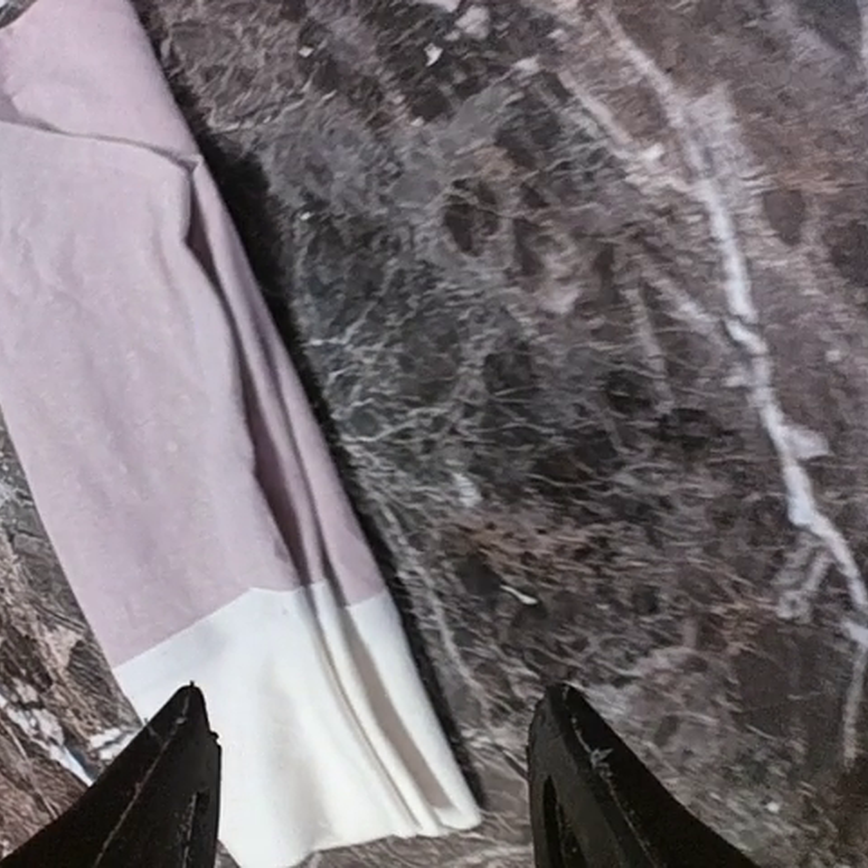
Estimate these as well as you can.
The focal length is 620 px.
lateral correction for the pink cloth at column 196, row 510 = Left.
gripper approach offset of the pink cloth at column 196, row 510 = 6.8 cm.
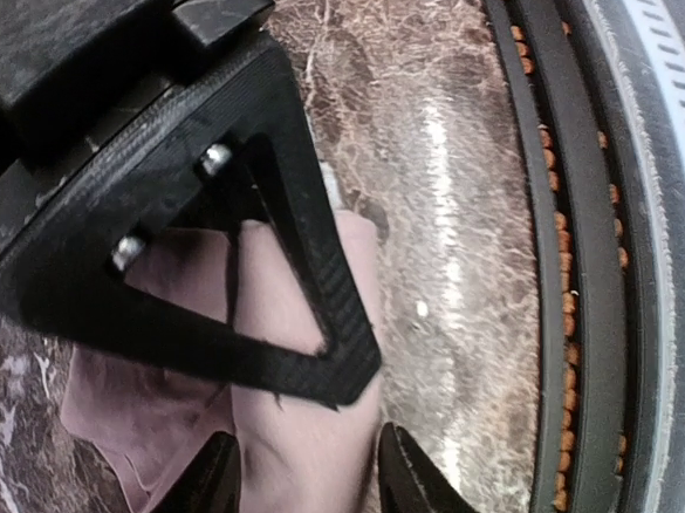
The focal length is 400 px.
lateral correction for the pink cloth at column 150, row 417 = Left.
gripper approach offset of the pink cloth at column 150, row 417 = 1.7 cm.
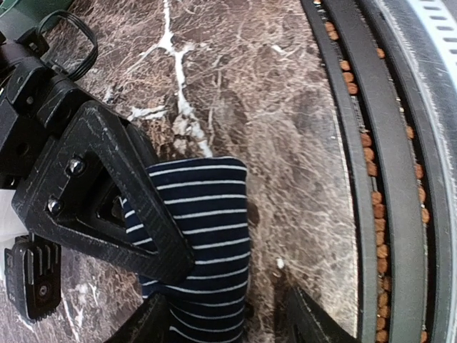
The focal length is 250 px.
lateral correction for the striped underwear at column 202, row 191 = Left.
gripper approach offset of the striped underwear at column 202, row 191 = 2.5 cm.
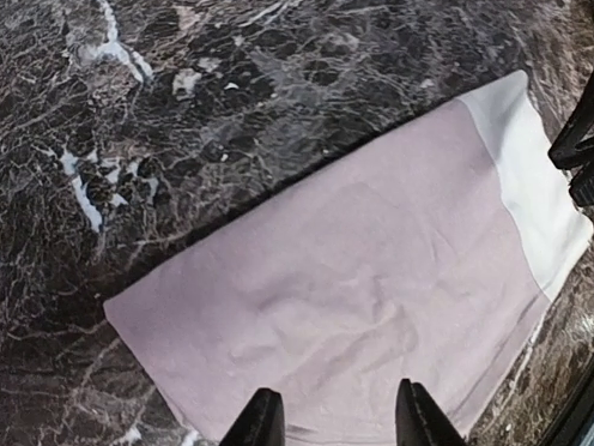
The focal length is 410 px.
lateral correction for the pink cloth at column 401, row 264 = Right.
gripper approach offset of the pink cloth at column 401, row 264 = 11.4 cm.
